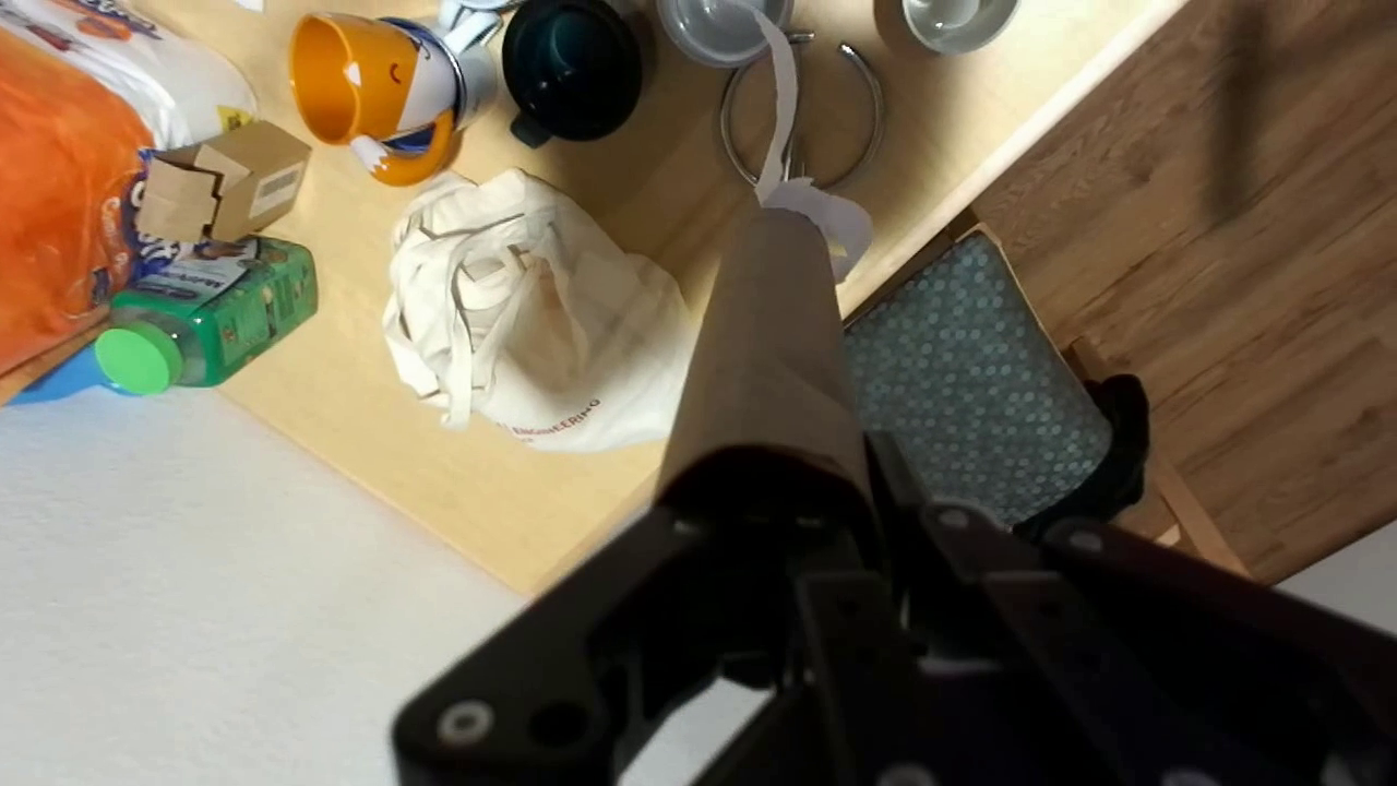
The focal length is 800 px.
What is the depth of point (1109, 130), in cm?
132.9
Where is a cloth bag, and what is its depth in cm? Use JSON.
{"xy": [546, 338], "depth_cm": 65.3}
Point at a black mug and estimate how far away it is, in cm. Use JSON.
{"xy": [570, 70], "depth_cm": 60.1}
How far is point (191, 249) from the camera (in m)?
0.71
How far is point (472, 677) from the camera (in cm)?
9.1
